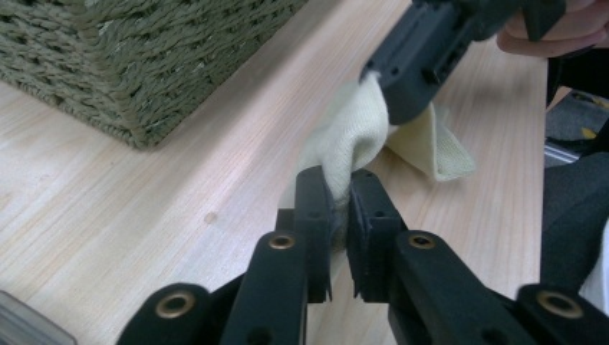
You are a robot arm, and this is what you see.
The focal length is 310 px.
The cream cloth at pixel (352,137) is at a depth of 9.5 cm.
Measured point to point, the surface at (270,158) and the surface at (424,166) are 8.2 cm apart.
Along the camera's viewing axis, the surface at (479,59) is 24.7 cm out.
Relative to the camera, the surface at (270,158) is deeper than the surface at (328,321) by 4.4 cm.
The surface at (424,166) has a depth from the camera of 16.4 cm.
